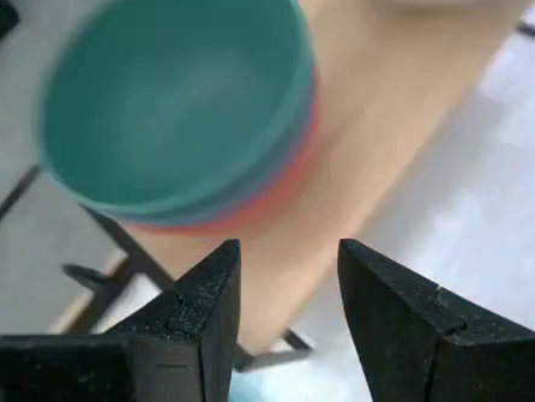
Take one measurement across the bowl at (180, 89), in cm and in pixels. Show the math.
Physical size ≈ 14.0 cm
Opposite edges: (43, 161), (304, 26)
Size in the image = √((304 - 43)² + (161 - 26)²) = 294 px
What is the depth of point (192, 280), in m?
0.079
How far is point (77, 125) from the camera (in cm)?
22.2
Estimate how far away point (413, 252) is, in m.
0.381
